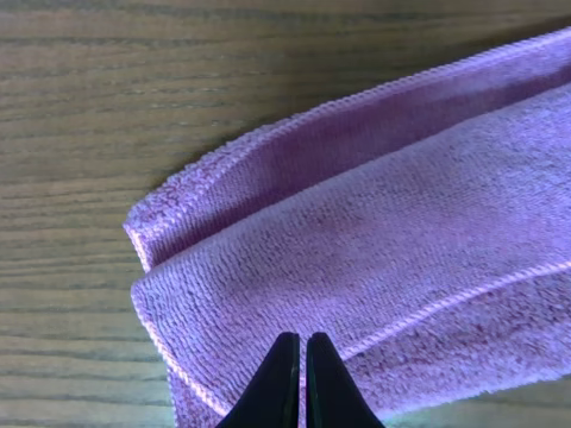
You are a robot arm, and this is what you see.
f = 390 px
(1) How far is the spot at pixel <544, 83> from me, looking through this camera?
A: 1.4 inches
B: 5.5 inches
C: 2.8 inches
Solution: B
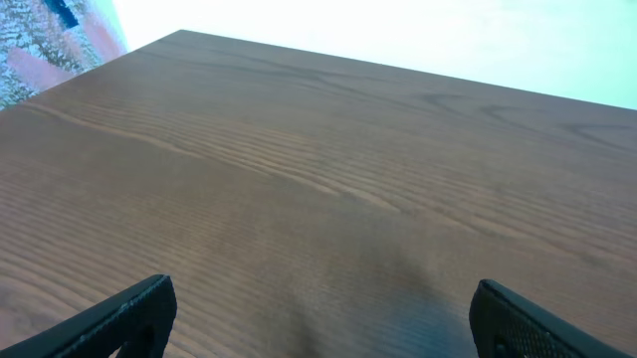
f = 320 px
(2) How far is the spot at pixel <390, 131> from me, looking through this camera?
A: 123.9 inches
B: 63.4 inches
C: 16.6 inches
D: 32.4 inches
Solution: C
